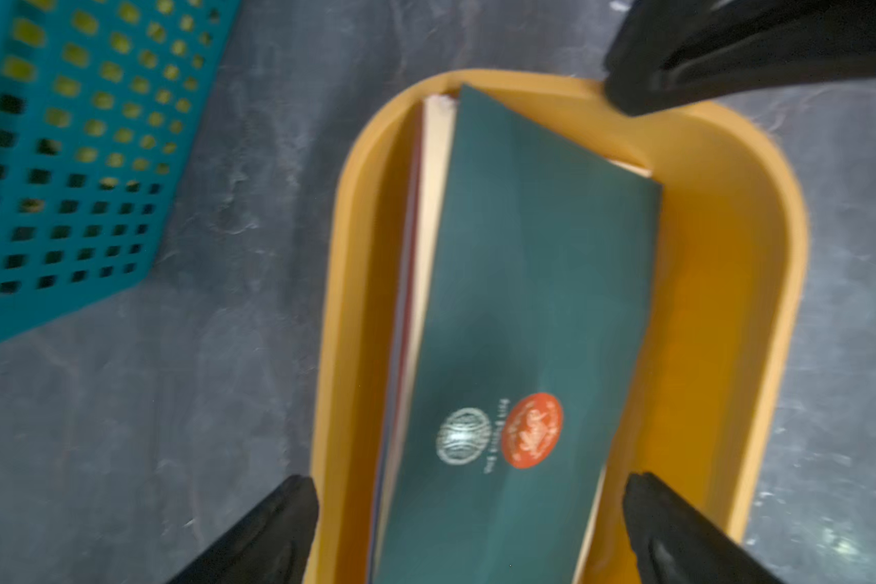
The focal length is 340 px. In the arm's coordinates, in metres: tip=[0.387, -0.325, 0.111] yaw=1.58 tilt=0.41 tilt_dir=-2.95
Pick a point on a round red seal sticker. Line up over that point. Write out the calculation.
Round red seal sticker: at (532, 431)
Spot straight below the gripper: (475, 435)
Offset right in the picture ≈ 0.021 m
Offset up in the picture ≈ -0.004 m
Picture right, in the arm's axes = (cos(yaw), sin(yaw)) = (cos(1.58), sin(1.58)) = (-0.009, 1.000)
Picture up, in the arm's axes = (-sin(yaw), cos(yaw)) = (-1.000, -0.009)
Move = offset right × picture right + offset up × picture up = 0.021 × (-0.009, 1.000) + (-0.004) × (-1.000, -0.009) = (0.004, 0.021) m
Goal = tip + move = (0.387, -0.325) + (0.004, 0.021) = (0.391, -0.304) m
Distance to move = √(0.004² + 0.021²) = 0.021 m
Lined up to begin with (within 0.02 m)? 0.021 ≥ 0.02, so no
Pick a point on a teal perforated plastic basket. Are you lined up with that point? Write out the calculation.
Teal perforated plastic basket: at (70, 142)
Spot straight below the gripper: (475, 435)
Offset right in the picture ≈ -0.155 m
Offset up in the picture ≈ 0.101 m
Picture right, in the arm's axes = (cos(yaw), sin(yaw)) = (cos(1.58), sin(1.58)) = (-0.009, 1.000)
Picture up, in the arm's axes = (-sin(yaw), cos(yaw)) = (-1.000, -0.009)
Move = offset right × picture right + offset up × picture up = -0.155 × (-0.009, 1.000) + 0.101 × (-1.000, -0.009) = (-0.100, -0.156) m
Goal = tip + move = (0.387, -0.325) + (-0.100, -0.156) = (0.287, -0.481) m
Distance to move = √((-0.100)² + (-0.156)²) = 0.185 m
Lined up (within 0.02 m)? 0.185 ≥ 0.02, so no
